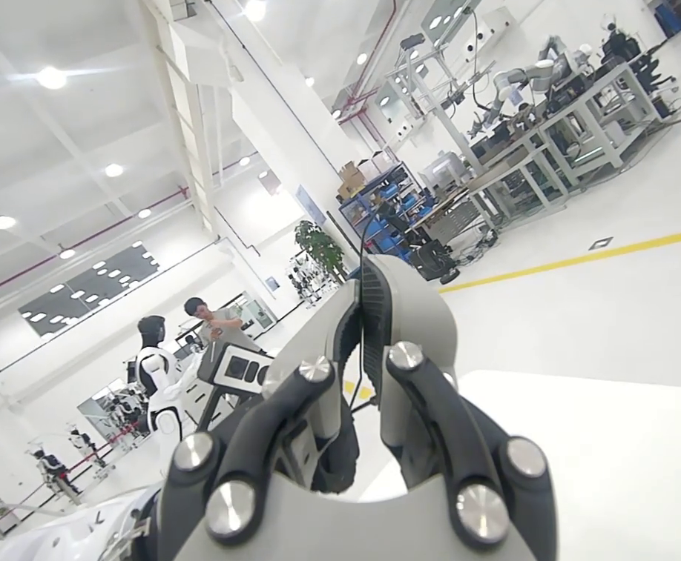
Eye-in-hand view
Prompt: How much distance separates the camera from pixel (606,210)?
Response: 253 cm

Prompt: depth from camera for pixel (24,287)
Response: 776 cm

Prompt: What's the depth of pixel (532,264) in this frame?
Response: 262 cm

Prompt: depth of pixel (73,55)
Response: 623 cm

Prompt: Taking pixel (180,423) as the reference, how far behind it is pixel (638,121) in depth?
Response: 75 cm

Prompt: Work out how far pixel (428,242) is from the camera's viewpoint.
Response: 407 cm

